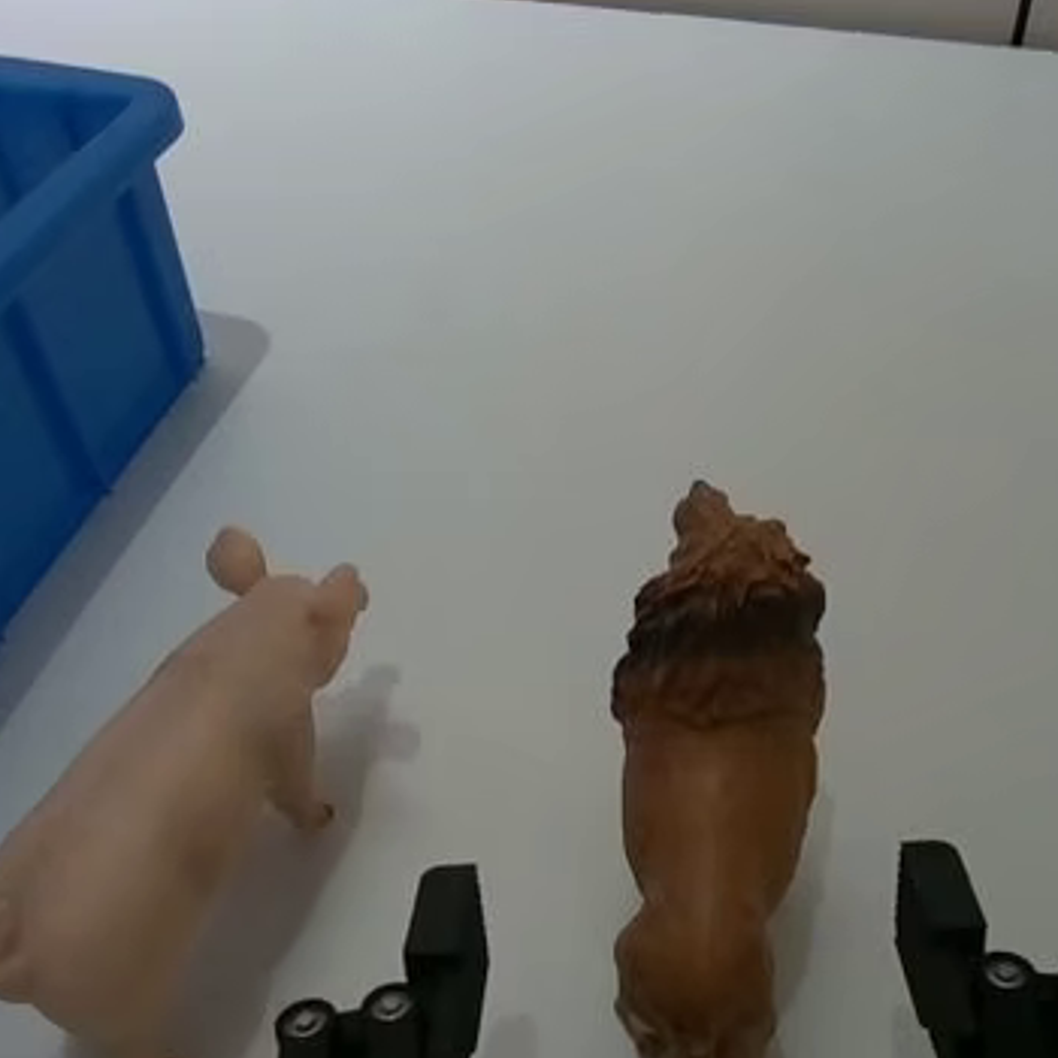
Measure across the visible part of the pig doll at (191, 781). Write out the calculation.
Physical size ≈ 8.3 cm
Edge pixels: (58, 1024), (306, 574)
Apparent size = sqrt((306 - 58)^2 + (1024 - 574)^2) = 514 px
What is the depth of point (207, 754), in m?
0.185
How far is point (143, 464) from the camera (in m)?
0.298
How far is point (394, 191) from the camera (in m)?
0.390
